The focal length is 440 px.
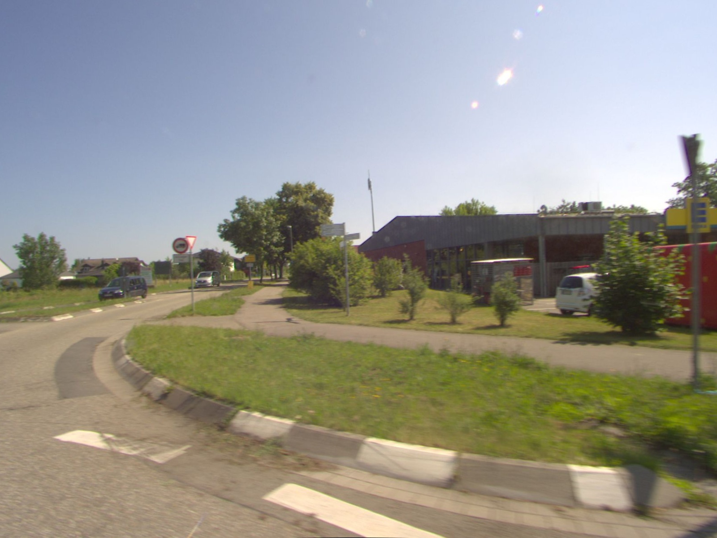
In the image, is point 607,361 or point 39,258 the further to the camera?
point 39,258

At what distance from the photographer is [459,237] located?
115 ft

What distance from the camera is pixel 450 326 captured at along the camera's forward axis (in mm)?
12471

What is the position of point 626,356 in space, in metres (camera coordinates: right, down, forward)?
(4.70, 1.47, 7.78)

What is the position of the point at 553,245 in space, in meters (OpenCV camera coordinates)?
(14.22, -1.66, 32.48)

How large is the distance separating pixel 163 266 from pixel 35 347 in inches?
1986

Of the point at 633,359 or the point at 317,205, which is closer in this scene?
the point at 633,359

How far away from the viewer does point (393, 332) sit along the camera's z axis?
11300 millimetres

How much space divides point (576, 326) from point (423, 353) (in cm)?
672

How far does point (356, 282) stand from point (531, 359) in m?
13.7

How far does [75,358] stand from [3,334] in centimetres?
540

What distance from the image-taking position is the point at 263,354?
750cm

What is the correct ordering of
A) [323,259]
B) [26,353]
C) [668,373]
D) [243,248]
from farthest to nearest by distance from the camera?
[243,248], [323,259], [26,353], [668,373]

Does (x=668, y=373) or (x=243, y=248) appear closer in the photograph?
(x=668, y=373)

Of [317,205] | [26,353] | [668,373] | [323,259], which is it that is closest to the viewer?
[668,373]

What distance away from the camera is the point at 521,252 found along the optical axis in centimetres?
3204

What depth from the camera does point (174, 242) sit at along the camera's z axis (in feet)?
54.9

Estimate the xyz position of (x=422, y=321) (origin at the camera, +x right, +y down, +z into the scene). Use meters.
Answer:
(2.01, 1.58, 13.87)

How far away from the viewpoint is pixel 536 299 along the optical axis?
79.0ft

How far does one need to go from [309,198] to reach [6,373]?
4450cm

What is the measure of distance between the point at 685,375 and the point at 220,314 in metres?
14.4

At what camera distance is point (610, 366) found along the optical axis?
6979 millimetres

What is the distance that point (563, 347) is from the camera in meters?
8.80
